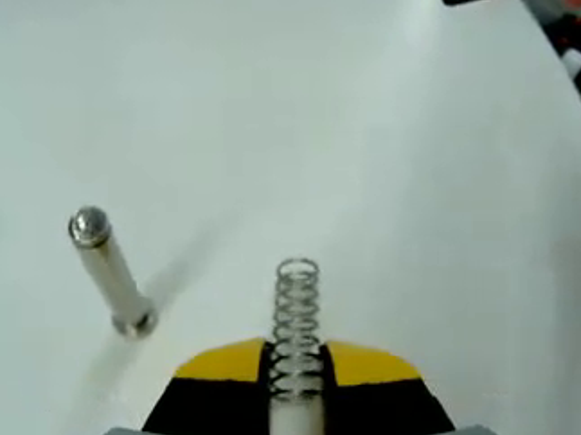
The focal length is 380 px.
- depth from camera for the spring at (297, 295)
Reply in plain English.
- Somewhere near 141 mm.
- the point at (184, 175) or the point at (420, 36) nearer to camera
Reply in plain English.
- The point at (184, 175) is the nearer one.
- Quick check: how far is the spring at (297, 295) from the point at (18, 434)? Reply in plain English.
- That's roughly 118 mm.
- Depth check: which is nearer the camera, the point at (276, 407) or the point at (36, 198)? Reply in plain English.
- It's the point at (276, 407).
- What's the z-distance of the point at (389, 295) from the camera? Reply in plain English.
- I'd estimate 151 mm.
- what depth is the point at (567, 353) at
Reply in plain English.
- The depth is 133 mm.
